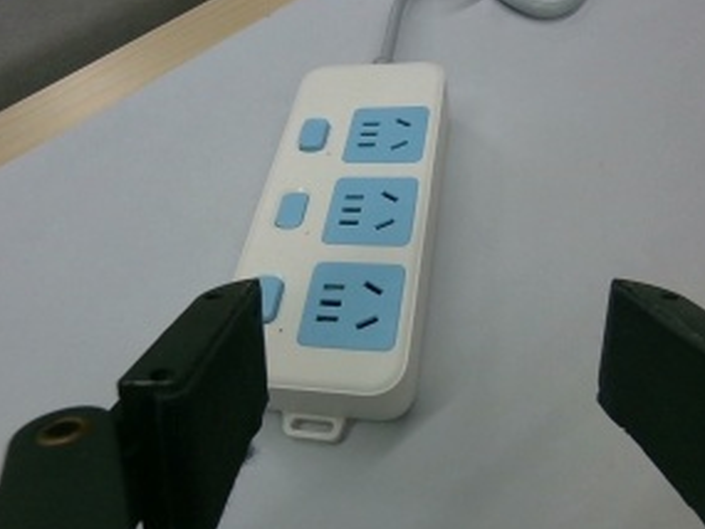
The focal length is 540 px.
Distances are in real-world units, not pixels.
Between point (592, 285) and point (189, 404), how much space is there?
0.18m

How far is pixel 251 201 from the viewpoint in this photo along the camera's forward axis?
0.27 m

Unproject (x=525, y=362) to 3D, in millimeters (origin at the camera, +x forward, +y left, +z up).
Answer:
(196, -65, -37)

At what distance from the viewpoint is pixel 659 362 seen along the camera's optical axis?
0.265 feet

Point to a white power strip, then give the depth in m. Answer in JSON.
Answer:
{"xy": [352, 233], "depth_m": 0.206}

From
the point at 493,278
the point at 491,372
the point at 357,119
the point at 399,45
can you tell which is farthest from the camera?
the point at 399,45

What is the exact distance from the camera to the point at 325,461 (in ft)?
0.62

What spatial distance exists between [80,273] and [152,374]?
220mm

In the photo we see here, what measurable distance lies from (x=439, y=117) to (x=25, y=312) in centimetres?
20.9

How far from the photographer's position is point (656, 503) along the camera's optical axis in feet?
0.53

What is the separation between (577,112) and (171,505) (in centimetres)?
26.0

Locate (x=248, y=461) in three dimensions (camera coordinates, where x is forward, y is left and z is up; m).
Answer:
(0.196, 0.037, -0.071)

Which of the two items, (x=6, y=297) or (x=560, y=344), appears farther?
(x=6, y=297)

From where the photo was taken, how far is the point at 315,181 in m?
0.23

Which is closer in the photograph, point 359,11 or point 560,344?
point 560,344

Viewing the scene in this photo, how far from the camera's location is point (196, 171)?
290 millimetres

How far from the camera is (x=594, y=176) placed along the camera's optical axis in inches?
9.37

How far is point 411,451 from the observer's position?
18.6 centimetres
